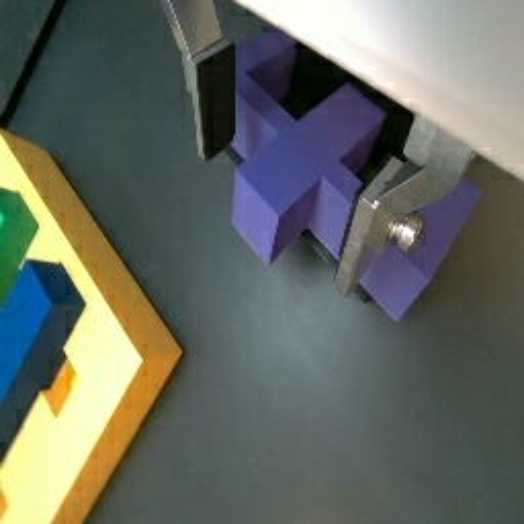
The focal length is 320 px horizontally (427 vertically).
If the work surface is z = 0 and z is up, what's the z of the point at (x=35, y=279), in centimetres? 8.1 cm
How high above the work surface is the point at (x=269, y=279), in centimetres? 0.0 cm
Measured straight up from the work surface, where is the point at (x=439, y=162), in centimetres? 13.4 cm
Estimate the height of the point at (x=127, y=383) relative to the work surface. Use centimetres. 5.4 cm
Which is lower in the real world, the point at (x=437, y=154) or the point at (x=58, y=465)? the point at (x=58, y=465)
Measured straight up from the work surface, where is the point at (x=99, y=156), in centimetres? 0.0 cm
